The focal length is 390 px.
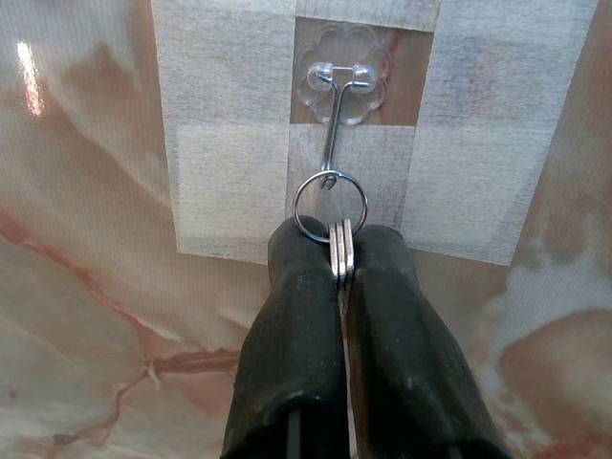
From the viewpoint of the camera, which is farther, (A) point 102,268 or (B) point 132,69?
(A) point 102,268

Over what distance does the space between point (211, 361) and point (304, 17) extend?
0.117 metres

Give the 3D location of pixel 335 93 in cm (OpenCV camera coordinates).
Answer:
(0.6, -3.2, 9.2)

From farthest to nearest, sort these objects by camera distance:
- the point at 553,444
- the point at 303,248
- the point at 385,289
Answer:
the point at 553,444 > the point at 303,248 > the point at 385,289

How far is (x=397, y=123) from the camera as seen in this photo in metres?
0.094

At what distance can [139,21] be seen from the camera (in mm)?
87

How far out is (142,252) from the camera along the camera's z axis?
11.9 centimetres

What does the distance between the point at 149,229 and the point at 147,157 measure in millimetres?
23

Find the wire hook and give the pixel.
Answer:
(330, 143)

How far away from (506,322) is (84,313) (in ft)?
0.465

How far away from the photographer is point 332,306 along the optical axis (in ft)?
0.244

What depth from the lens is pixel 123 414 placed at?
16.3cm

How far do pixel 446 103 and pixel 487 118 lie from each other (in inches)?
0.42

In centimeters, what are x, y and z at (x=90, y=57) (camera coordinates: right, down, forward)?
(-5.2, -4.1, 9.2)

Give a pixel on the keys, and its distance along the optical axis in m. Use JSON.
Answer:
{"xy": [340, 251], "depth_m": 0.103}

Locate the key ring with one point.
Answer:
(330, 206)

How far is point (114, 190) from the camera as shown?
0.109m

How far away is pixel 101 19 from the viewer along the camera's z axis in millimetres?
87

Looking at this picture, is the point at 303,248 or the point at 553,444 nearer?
the point at 303,248

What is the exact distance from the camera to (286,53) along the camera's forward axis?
88 millimetres
